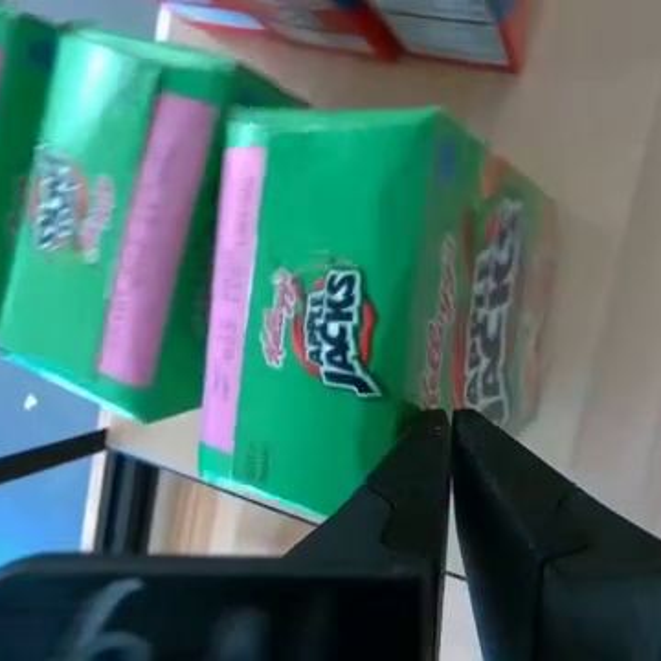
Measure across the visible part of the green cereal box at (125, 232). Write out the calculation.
True span: about 6.9 cm
Endpoints: (76, 390), (183, 49)
Apparent span = sqrt((183 - 76)^2 + (390 - 49)^2) = 357 px
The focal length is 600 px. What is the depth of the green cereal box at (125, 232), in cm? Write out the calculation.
Distance from the camera = focal length * true span / apparent span = 600 * 6.9 / 357 = 11.6 cm
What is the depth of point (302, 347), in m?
0.10
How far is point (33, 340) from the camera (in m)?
0.12
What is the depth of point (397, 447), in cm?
8.7
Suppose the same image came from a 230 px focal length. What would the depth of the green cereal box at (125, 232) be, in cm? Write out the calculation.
Distance from the camera = focal length * true span / apparent span = 230 * 6.9 / 357 = 4.4 cm
